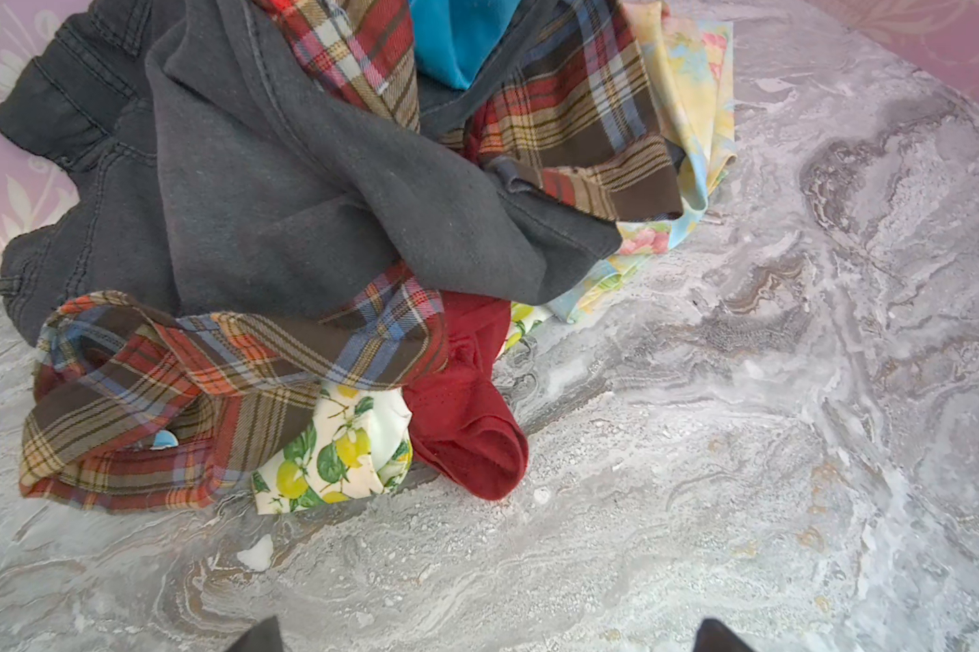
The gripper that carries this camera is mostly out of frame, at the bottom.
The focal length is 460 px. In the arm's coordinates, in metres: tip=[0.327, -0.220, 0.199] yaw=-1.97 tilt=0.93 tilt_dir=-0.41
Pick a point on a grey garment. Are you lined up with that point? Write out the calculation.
Grey garment: at (256, 195)
Going straight down, the gripper lands at: (481, 637)
Gap right in the picture ≈ -0.108 m
Gap up in the picture ≈ 0.181 m
Picture right, in the arm's axes = (cos(yaw), sin(yaw)) = (cos(-1.97), sin(-1.97)) = (-0.389, -0.921)
Picture up, in the arm's axes = (-sin(yaw), cos(yaw)) = (0.921, -0.389)
Move = gap right × picture right + gap up × picture up = -0.108 × (-0.389, -0.921) + 0.181 × (0.921, -0.389) = (0.209, 0.029) m
Goal = tip + move = (0.327, -0.220) + (0.209, 0.029) = (0.536, -0.191) m
Length of the move = √(0.209² + 0.029²) = 0.211 m
Lined up (within 0.02 m)? 0.211 ≥ 0.02, so no
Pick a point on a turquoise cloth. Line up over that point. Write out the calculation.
Turquoise cloth: at (461, 12)
Going straight down, the gripper lands at: (481, 637)
Gap right in the picture ≈ -0.008 m
Gap up in the picture ≈ 0.261 m
Picture right, in the arm's axes = (cos(yaw), sin(yaw)) = (cos(-1.97), sin(-1.97)) = (-0.389, -0.921)
Picture up, in the arm's axes = (-sin(yaw), cos(yaw)) = (0.921, -0.389)
Move = gap right × picture right + gap up × picture up = -0.008 × (-0.389, -0.921) + 0.261 × (0.921, -0.389) = (0.243, -0.094) m
Goal = tip + move = (0.327, -0.220) + (0.243, -0.094) = (0.570, -0.314) m
Length of the move = √(0.243² + (-0.094)²) = 0.261 m
Lined up to begin with (within 0.02 m)? 0.261 ≥ 0.02, so no
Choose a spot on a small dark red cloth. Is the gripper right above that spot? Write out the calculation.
Small dark red cloth: at (466, 437)
Going straight down, the gripper lands at: (481, 637)
Gap right in the picture ≈ -0.007 m
Gap up in the picture ≈ 0.095 m
Picture right, in the arm's axes = (cos(yaw), sin(yaw)) = (cos(-1.97), sin(-1.97)) = (-0.389, -0.921)
Picture up, in the arm's axes = (-sin(yaw), cos(yaw)) = (0.921, -0.389)
Move = gap right × picture right + gap up × picture up = -0.007 × (-0.389, -0.921) + 0.095 × (0.921, -0.389) = (0.090, -0.031) m
Goal = tip + move = (0.327, -0.220) + (0.090, -0.031) = (0.417, -0.251) m
Length of the move = √(0.090² + (-0.031)²) = 0.095 m
Lined up (within 0.02 m)? 0.095 ≥ 0.02, so no
